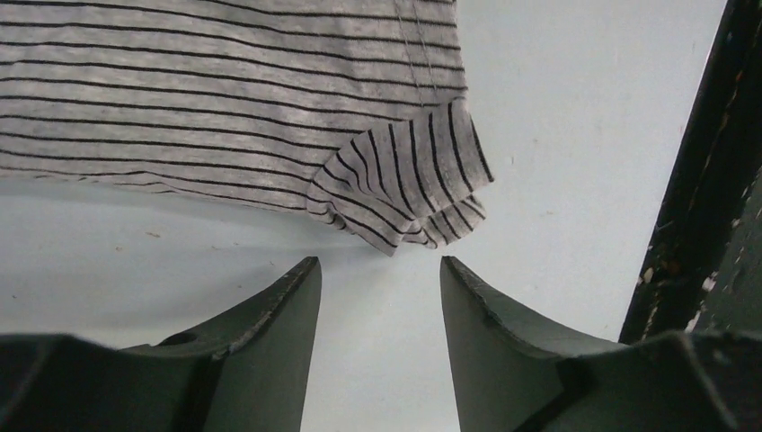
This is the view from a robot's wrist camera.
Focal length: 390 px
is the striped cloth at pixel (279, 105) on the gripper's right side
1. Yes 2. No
2
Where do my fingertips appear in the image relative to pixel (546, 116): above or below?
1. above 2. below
2
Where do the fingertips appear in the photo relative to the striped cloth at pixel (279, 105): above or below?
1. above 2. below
2
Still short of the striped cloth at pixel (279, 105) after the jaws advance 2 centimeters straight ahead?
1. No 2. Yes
2
